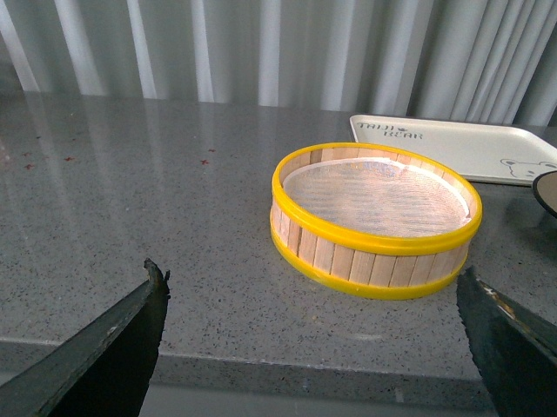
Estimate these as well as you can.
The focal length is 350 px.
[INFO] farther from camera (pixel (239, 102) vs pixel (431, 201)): pixel (239, 102)
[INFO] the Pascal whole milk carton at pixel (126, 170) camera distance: Pascal whole milk carton not found
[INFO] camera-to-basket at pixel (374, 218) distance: 37.7 cm
